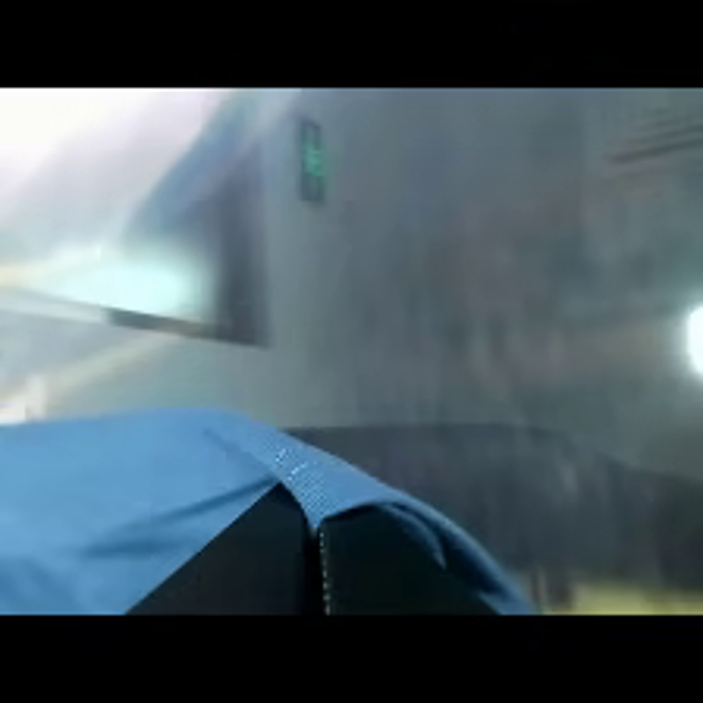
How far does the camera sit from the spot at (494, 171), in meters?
0.261 meters
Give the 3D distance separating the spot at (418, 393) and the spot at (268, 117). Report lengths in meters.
0.146 meters
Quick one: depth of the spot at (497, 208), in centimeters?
26.0 centimeters
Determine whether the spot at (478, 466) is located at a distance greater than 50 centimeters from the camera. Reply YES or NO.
NO
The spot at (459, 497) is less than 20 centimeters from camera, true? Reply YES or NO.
NO
